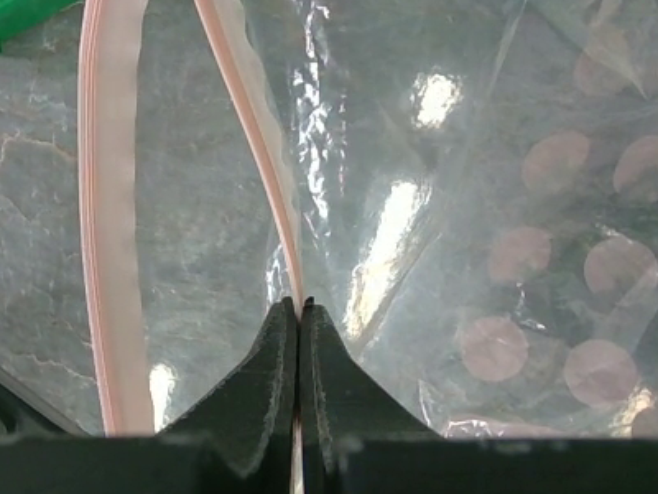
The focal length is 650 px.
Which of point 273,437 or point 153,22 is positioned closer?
point 273,437

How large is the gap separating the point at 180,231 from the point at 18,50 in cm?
17.1

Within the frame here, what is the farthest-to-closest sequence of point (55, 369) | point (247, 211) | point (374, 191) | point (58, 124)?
point (55, 369), point (58, 124), point (247, 211), point (374, 191)

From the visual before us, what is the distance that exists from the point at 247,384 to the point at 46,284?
1.259 feet

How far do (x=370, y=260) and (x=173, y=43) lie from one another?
0.164 meters

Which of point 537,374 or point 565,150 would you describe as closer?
point 565,150

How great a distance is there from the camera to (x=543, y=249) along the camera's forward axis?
0.925 ft

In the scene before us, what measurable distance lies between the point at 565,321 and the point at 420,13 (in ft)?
0.494

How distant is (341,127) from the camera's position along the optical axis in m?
0.315

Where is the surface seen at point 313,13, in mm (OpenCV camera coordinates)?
(-8, -114, 311)

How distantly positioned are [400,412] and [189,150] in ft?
0.973

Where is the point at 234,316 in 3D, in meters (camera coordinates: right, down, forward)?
(-0.054, 0.040, 0.366)

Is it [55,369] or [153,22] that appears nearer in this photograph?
[153,22]

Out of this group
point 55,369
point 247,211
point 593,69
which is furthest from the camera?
point 55,369

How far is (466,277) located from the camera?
0.985 feet

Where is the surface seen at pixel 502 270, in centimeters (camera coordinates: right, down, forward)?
(7.8, 1.1, 29.2)

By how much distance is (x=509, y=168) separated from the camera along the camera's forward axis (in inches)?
11.12

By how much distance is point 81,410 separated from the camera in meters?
0.441

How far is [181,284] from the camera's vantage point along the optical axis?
37.9 centimetres

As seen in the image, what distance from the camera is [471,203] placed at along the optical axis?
29.3 cm

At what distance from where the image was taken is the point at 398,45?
0.967ft

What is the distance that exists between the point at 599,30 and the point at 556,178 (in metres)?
0.061

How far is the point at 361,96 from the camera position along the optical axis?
0.308 meters
